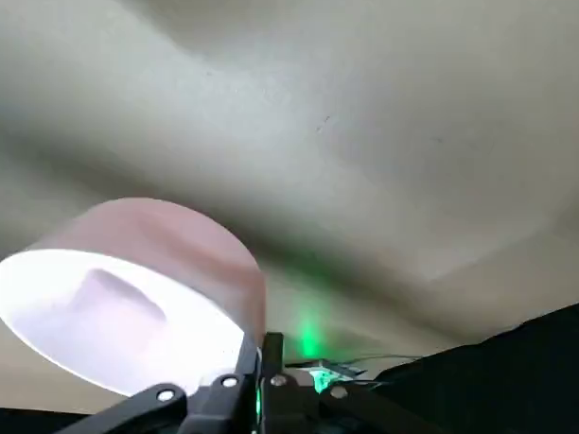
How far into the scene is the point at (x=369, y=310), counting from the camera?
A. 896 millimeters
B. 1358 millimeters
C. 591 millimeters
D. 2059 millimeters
C.
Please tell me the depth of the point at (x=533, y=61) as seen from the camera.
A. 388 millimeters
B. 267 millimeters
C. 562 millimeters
B.
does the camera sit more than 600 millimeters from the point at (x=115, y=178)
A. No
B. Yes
A.
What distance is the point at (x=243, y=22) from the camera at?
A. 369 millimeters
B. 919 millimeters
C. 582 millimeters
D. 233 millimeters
D.
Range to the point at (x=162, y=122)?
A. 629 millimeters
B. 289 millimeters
B.
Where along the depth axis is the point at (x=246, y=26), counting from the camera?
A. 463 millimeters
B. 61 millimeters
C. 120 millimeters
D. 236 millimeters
D.
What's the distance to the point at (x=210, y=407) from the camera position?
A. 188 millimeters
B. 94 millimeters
B.
